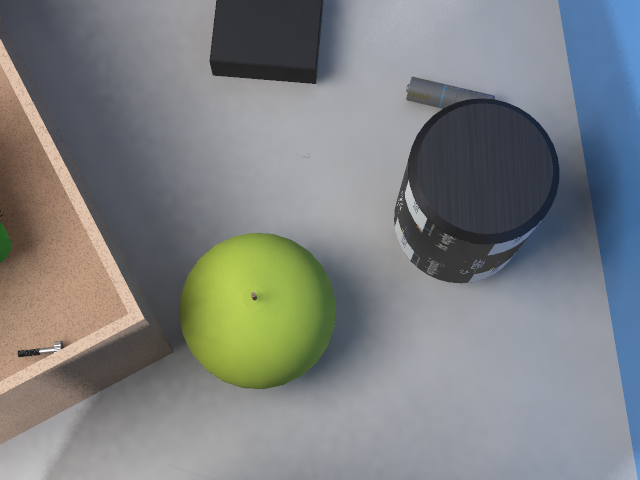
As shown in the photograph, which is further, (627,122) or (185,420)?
(185,420)

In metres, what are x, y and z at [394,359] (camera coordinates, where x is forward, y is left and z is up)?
(0.660, -0.042, -0.067)

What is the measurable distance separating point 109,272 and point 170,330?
0.398 feet

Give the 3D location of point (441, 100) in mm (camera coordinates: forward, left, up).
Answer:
(681, -70, 81)

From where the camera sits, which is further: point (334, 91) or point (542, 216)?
point (334, 91)

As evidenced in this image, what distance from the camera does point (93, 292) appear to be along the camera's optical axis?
26.17 inches

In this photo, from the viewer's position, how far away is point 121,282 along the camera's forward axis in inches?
21.55

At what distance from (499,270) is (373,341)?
0.083 m

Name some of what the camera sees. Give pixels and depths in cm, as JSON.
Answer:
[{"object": "bolt", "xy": [41, 350], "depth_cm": 65.1}, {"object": "battery", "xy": [439, 93], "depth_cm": 68.1}]

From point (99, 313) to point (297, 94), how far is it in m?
0.172

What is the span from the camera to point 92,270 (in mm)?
668

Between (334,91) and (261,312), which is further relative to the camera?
(334,91)

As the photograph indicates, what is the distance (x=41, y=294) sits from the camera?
664 mm

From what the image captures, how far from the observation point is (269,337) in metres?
0.590

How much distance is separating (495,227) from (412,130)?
142 millimetres

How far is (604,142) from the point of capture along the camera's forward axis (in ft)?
2.106

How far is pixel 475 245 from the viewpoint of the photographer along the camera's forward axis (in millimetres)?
571

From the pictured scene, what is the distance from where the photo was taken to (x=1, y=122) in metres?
0.687
